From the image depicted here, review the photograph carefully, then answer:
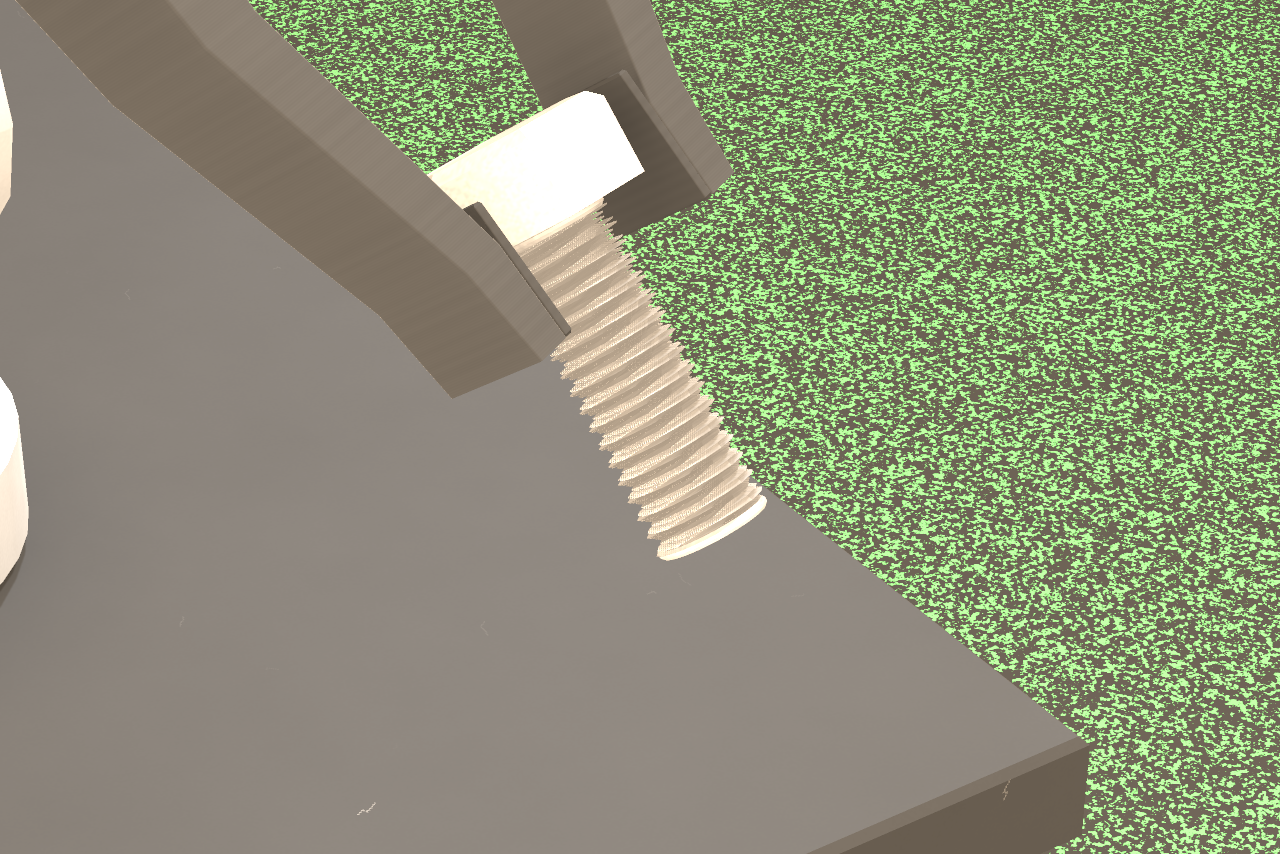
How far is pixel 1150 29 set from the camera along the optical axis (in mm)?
3157

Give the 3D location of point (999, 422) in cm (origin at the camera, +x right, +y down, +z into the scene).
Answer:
(26.9, -0.3, 258.5)

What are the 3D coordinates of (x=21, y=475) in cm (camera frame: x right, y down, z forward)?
(-14.9, 1.2, 83.1)

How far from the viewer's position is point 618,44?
1.781ft

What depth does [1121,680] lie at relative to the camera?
2.311 meters

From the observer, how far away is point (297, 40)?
3.133 metres

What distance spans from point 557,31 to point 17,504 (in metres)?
0.318

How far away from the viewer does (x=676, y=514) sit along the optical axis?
0.540 metres

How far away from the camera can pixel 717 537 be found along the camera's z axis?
53.6 cm

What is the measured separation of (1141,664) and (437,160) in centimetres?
88.4

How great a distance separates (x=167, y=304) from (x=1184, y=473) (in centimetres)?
167.3

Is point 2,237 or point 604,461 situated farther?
point 2,237

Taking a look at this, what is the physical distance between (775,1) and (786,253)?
47.6 centimetres

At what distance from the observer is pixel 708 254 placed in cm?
280.1

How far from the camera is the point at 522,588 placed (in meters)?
0.826

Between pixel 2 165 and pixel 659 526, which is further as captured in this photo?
pixel 2 165

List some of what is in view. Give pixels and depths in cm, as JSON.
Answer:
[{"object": "bolt", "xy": [609, 318], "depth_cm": 53.5}]

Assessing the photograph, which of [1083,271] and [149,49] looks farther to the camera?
[1083,271]
